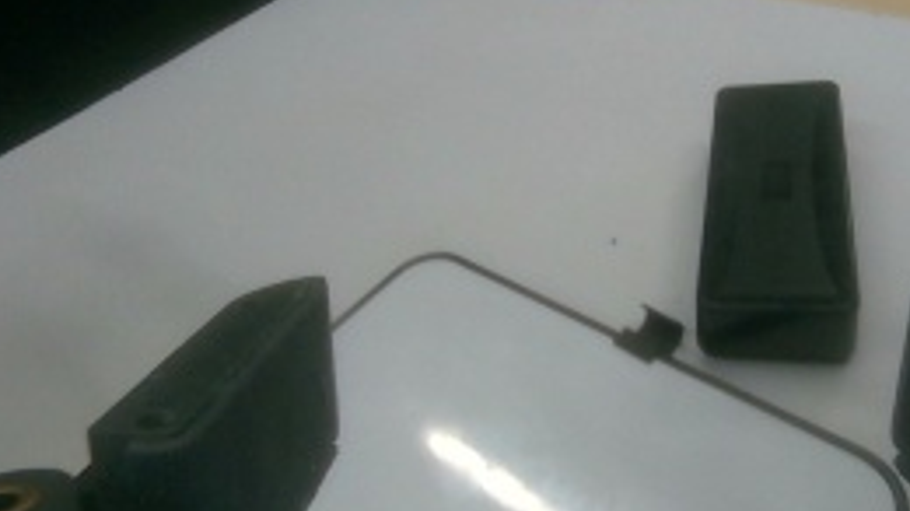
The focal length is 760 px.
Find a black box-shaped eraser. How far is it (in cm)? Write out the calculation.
Position in the image: (775, 288)
Opposite edges: (705, 220), (848, 220)
Size in the image = 848 - 705 = 143 px
Physical size: about 4.7 cm
Distance = focal length * physical size / size in the image = 760 * 4.7 / 143 = 25.0 cm
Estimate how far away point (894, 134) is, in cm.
32.4
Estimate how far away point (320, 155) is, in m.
0.397
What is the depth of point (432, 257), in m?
0.316
